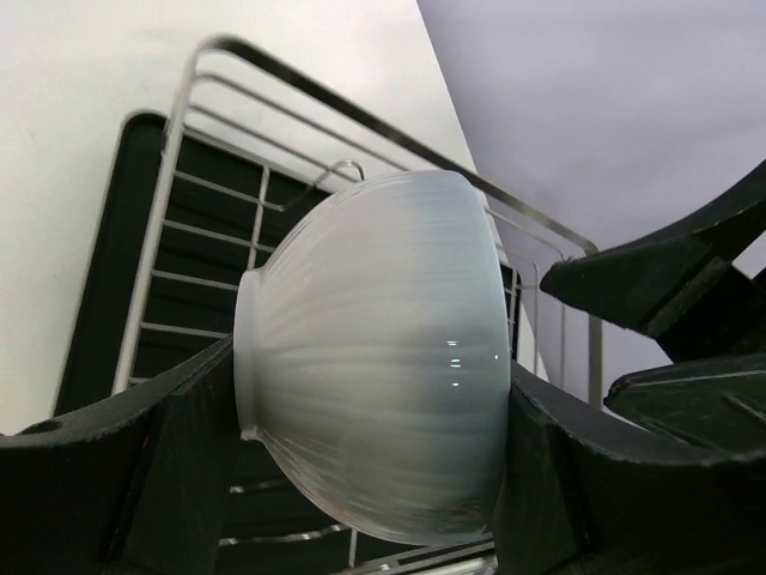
Please determine how far apart the large glossy white round bowl located at (374, 365) and the dish rack located at (243, 104) are. (Unit: m) Leave out the unit.
0.33
The large glossy white round bowl — how wide is it in reality, in m? Leave out the unit.
0.07
Estimate how far from the lens the large glossy white round bowl is. (Unit: m) Leave out the unit.
0.10
From the camera, how far is the dish rack, in m? Leave out the unit.
0.37
